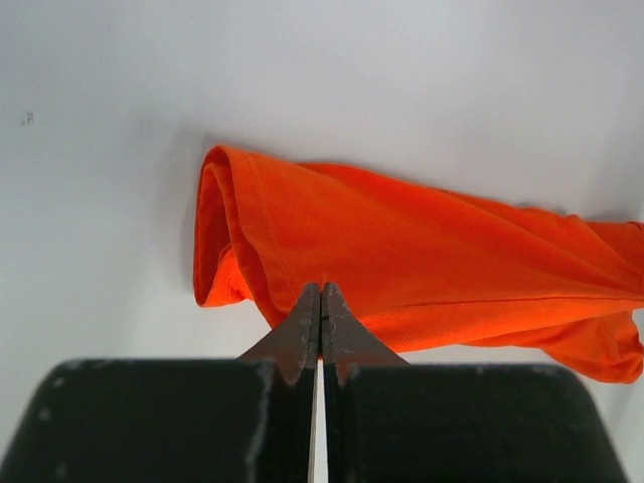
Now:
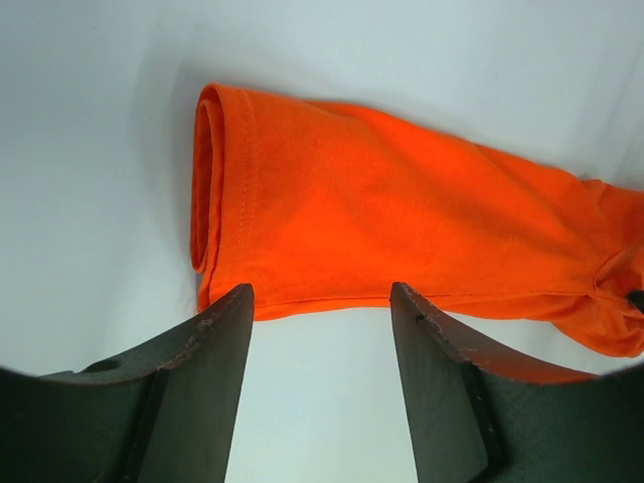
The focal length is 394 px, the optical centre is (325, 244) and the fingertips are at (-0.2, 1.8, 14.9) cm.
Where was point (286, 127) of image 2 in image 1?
[282, 181]
